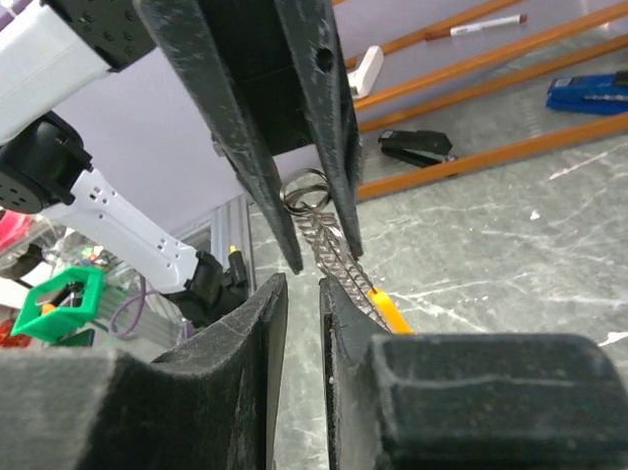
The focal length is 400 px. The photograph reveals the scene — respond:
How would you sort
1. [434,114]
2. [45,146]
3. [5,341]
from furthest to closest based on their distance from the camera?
[5,341] → [434,114] → [45,146]

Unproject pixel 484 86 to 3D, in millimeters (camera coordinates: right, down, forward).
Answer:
(302, -265, 694)

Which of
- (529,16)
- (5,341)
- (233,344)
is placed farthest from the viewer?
(5,341)

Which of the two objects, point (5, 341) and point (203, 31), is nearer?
point (203, 31)

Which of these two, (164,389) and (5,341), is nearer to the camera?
(164,389)

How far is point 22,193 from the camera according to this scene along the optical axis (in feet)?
1.263

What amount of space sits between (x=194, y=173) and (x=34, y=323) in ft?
1.512

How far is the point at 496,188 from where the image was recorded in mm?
581

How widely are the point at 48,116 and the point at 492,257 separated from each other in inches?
21.27

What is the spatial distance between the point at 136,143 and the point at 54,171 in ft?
1.234

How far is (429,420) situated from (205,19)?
0.489 feet

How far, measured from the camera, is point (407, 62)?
0.602m

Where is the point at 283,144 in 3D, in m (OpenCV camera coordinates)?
(-0.015, -0.044, 0.194)

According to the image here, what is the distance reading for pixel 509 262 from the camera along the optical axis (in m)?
0.508

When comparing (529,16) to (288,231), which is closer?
(288,231)

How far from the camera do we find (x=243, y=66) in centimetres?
16.1

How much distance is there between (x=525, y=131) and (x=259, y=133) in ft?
1.867

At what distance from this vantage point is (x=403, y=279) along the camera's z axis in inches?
22.39

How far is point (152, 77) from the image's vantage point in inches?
26.43

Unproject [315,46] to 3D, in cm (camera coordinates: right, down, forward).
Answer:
(0.1, -6.6, 13.9)

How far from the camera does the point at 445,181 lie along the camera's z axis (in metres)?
0.633

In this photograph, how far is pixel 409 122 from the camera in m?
0.748

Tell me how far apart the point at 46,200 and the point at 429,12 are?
614 millimetres
